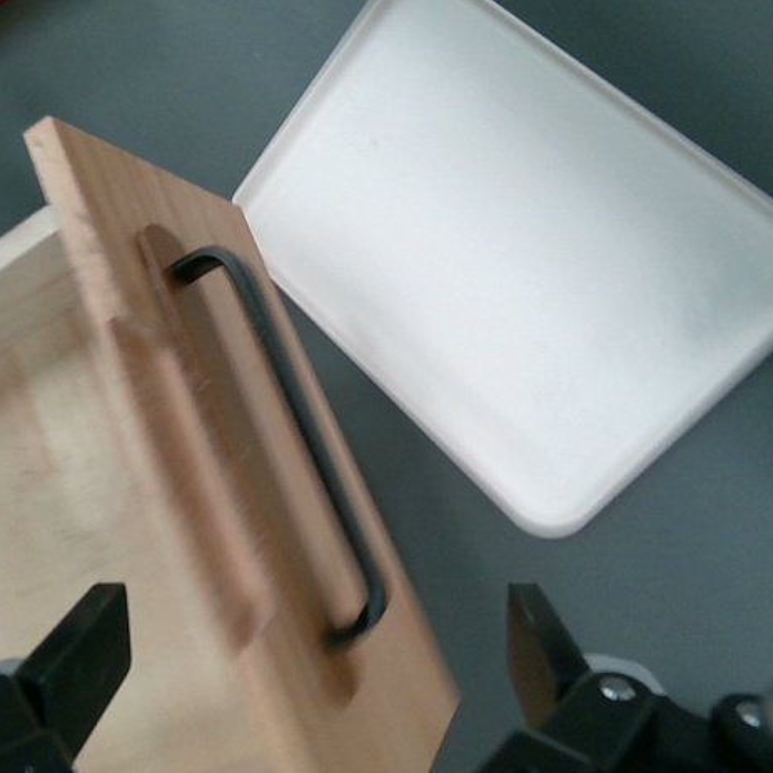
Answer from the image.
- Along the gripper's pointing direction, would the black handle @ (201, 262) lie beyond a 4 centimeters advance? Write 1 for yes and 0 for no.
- 1
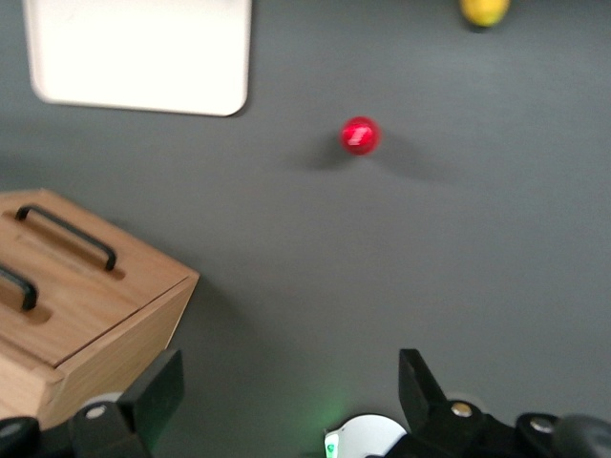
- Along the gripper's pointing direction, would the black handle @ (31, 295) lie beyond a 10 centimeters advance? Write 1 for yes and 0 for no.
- 1
